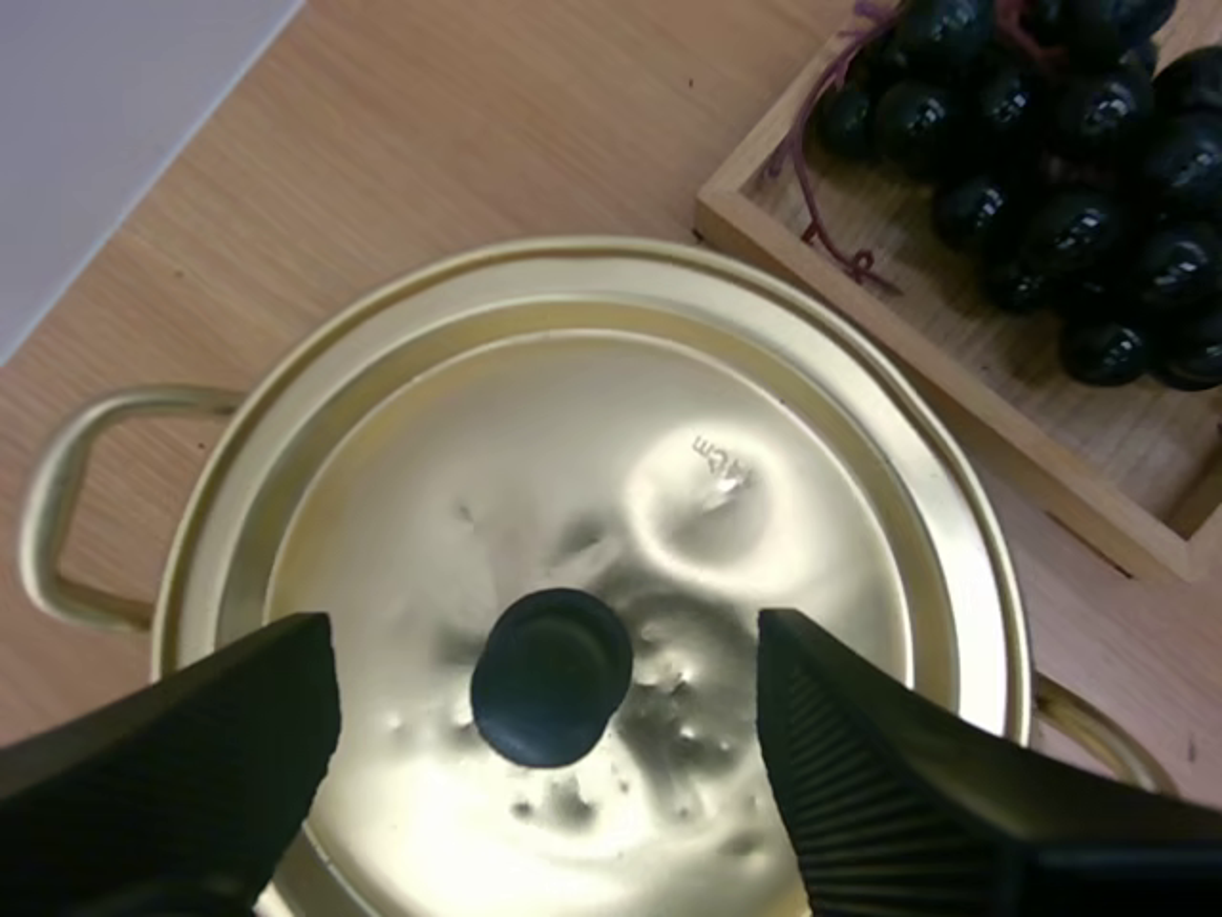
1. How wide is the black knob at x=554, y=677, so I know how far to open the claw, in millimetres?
25 mm.
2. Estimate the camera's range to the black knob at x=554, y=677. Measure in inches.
4.7 in.
